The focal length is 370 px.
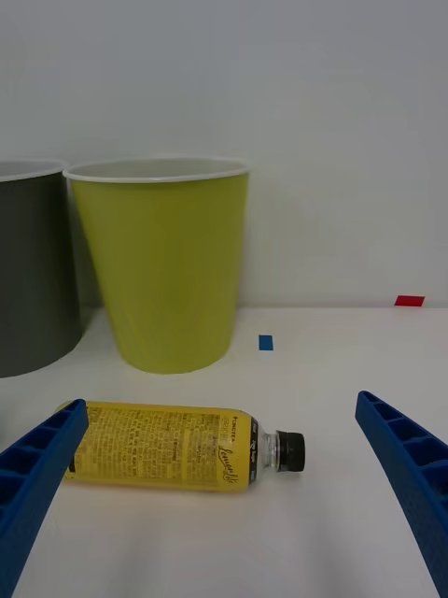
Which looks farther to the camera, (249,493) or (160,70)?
(160,70)

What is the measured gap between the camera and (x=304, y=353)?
0.478m

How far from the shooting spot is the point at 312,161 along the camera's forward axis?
0.488 meters

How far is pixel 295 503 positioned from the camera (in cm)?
29.3

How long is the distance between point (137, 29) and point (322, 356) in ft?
1.477

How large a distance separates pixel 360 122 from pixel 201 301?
0.309 m

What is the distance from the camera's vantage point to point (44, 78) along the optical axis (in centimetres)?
43.9

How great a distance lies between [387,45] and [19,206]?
450 mm

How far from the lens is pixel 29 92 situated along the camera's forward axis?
1.461 ft

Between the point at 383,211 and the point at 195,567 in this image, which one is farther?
the point at 383,211

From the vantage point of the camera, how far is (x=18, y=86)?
44.2 centimetres

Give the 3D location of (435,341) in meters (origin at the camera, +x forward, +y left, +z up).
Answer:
(0.503, -0.294, -0.058)

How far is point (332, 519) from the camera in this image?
281 millimetres

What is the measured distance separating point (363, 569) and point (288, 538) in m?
0.052

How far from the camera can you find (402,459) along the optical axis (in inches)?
4.16

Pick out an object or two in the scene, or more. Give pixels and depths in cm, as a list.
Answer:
- light green bin (162, 261): 36.8 cm
- bottle (159, 459): 27.5 cm

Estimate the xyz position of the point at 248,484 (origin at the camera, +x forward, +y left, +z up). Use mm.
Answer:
(282, -20, -143)

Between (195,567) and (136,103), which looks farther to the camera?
(136,103)
